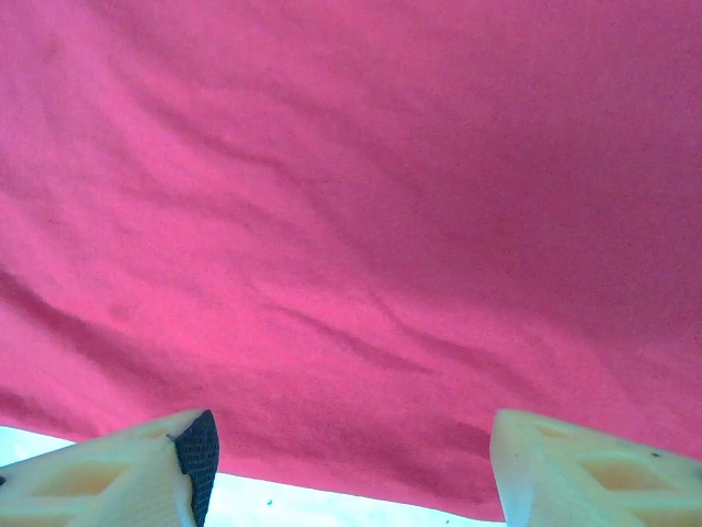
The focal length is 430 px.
the spot at x=434, y=387 distance to camera = 0.154 m
red cloth position in the image = x=351, y=221
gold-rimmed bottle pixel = No gold-rimmed bottle in this image
